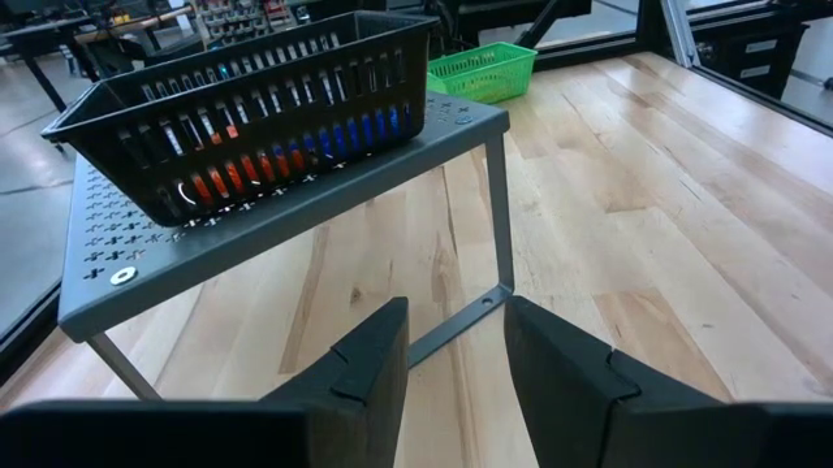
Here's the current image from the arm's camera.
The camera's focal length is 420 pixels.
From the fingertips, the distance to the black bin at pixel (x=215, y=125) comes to 0.119 m.
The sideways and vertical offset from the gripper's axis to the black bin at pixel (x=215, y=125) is 0.089 m left and 0.041 m up.
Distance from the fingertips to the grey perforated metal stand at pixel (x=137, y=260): 0.135 m.
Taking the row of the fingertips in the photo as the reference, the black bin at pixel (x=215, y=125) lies above it.
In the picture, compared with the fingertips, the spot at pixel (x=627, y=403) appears lower.
